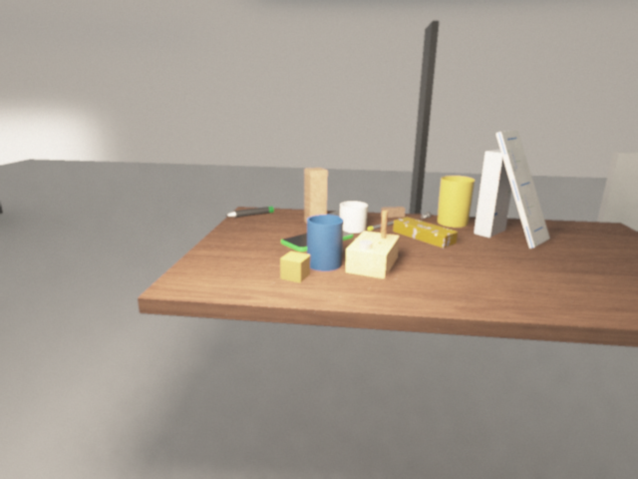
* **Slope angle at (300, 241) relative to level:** 1 degree
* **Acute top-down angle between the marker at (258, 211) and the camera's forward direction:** 60 degrees
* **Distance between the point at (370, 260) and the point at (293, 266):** 13.4 cm
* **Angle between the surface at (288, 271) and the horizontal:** 90 degrees
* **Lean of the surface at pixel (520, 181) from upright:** 25 degrees
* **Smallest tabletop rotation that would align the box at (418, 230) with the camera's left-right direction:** 51 degrees
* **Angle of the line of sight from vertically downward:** 71 degrees
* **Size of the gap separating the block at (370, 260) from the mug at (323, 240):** 1.5 cm
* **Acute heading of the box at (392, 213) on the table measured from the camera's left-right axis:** 11 degrees
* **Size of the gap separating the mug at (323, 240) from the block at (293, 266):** 2.3 cm
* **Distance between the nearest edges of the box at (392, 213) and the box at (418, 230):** 8.9 cm
